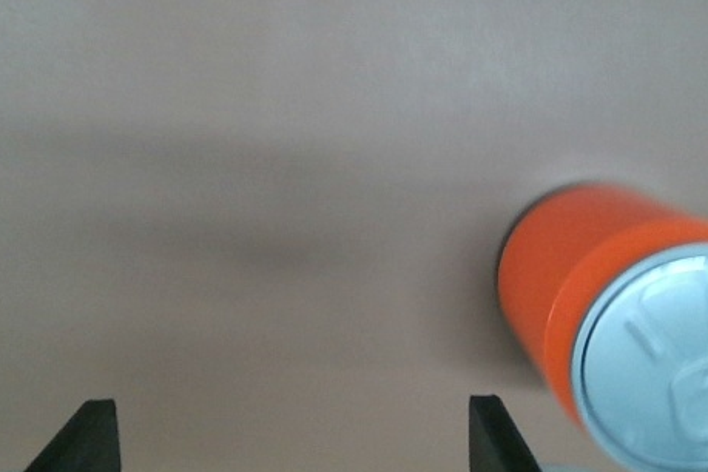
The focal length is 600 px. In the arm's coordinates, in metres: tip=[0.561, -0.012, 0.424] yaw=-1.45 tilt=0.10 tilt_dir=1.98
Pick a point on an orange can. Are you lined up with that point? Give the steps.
Orange can: pixel (674, 338)
Spot straight below the gripper: (361, 185)
Error right in the picture ≈ 0.210 m
Error up in the picture ≈ -0.071 m
Picture right, in the arm's axes = (cos(yaw), sin(yaw)) = (cos(-1.45), sin(-1.45)) = (0.121, -0.993)
Picture up, in the arm's axes = (-sin(yaw), cos(yaw)) = (0.993, 0.121)
Move = error right · picture right + error up · picture up = 0.210 · (0.121, -0.993) + (-0.071) · (0.993, 0.121) = (-0.045, -0.217) m
New position = tip + move = (0.561, -0.012) + (-0.045, -0.217) = (0.516, -0.229) m
Length of the move = √((-0.045)² + (-0.217)²) = 0.222 m
Lined up (within 0.02 m)? 0.222 ≥ 0.02, so no
